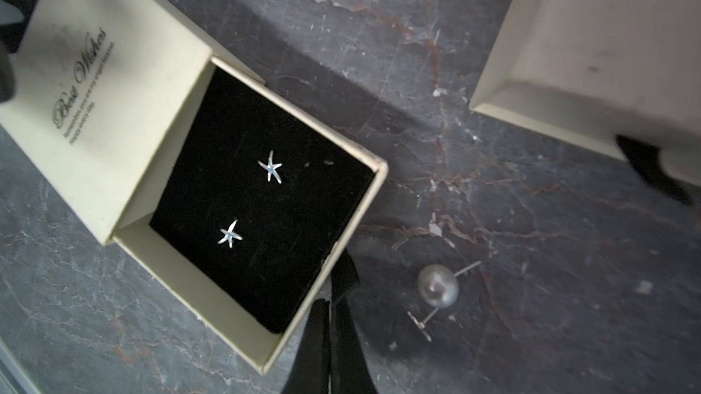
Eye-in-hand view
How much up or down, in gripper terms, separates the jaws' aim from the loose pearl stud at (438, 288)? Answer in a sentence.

On the wrist cam picture, the loose pearl stud at (438, 288) is away from where the fingers aim, vertically, by 1.4 centimeters up.

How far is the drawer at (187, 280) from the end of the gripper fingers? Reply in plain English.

Straight-line range from the fingertips to the drawer at (187, 280): 6.4 centimeters.

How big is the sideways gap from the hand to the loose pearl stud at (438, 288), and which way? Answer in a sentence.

The side-to-side move that centers the gripper on the loose pearl stud at (438, 288) is 3.8 centimeters to the right.

